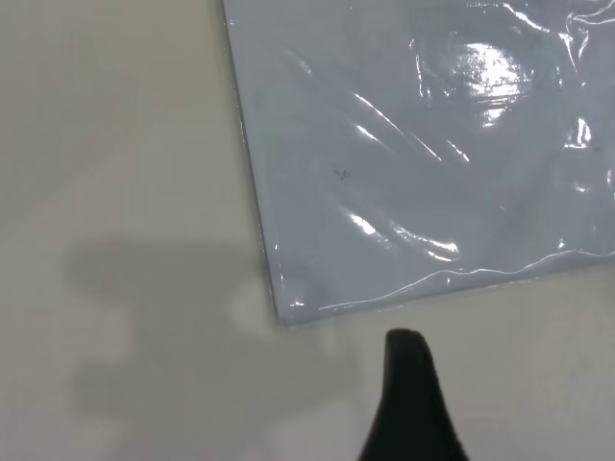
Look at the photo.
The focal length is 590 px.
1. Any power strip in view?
no
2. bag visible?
yes
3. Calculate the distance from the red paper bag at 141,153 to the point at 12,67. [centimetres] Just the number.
no red paper bag visible
